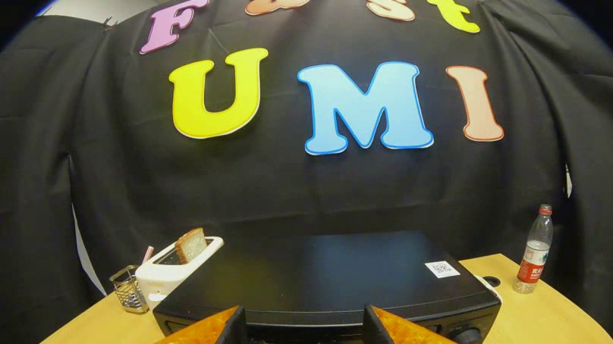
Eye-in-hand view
What's the depth to the bread slice @ x=190, y=245?
=> 15.9 inches
What is the distance between the camera and the black toaster oven @ x=326, y=281?
=> 8.6 inches
Estimate depth: the white pop-up toaster @ x=174, y=270.
=> 12.1 inches
What's the depth to pixel x=386, y=210?
=> 25.1 inches
From the camera, how far is pixel x=335, y=49?
=> 26.8 inches
closer one? pixel x=303, y=333 / pixel x=123, y=227
=> Pixel x=303, y=333
What distance is pixel x=287, y=294 from the camera at?
=> 7.8 inches
Give me the range from the camera to pixel x=481, y=241.
=> 24.1 inches
